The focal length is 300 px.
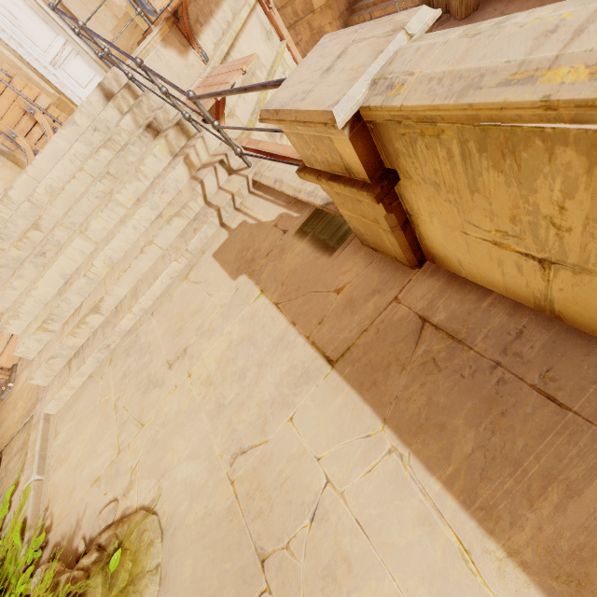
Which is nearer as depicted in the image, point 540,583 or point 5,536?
point 540,583

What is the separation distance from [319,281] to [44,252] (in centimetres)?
462

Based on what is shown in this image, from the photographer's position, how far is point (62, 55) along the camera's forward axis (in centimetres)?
743

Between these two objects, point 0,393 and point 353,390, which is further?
point 0,393

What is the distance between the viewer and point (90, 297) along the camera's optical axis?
13.7ft

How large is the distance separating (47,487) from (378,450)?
3612 millimetres

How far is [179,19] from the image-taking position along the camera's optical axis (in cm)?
543

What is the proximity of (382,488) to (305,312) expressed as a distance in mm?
1207

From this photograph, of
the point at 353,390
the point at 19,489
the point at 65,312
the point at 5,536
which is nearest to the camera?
the point at 353,390

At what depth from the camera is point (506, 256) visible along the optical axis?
1265 millimetres

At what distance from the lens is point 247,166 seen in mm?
3773

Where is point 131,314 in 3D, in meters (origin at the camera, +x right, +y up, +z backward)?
(-2.10, -0.20, -3.74)

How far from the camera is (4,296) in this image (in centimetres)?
453

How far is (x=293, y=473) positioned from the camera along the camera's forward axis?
1.72 metres

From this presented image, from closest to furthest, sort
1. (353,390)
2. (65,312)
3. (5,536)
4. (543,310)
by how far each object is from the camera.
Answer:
(543,310)
(353,390)
(5,536)
(65,312)

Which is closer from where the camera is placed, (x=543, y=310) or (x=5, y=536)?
(x=543, y=310)

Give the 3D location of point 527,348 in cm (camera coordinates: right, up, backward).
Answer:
(106, -23, -139)

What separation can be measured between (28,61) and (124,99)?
5.18 meters

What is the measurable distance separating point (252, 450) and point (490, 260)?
176 cm

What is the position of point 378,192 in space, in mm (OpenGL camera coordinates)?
(355, 471, -1329)

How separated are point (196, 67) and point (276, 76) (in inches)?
118

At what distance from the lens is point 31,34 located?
7.09 meters

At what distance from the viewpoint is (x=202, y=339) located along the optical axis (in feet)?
9.30
